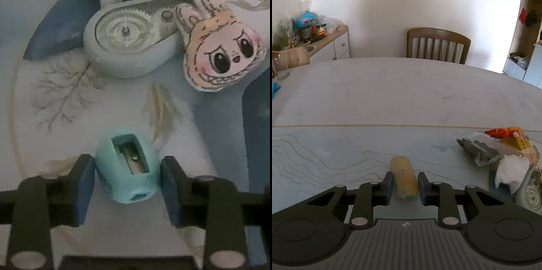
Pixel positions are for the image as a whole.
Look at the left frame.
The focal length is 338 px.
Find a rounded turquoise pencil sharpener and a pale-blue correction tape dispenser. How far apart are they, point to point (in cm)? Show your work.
Rounded turquoise pencil sharpener: at (129, 171), depth ≈ 13.4 cm
Pale-blue correction tape dispenser: at (130, 39), depth ≈ 19.8 cm
Gap in the image plane ≈ 6.2 cm
Depth gap = 19.8 − 13.4 = 6.4 cm
Total distance = √(gap in the image plane² + depth gap²) = √(6.2² + 6.4²) = 8.9 cm
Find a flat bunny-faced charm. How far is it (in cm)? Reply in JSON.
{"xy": [223, 48], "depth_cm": 17.7}
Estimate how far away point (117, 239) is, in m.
0.156
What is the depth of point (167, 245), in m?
0.153
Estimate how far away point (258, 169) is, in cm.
17.0
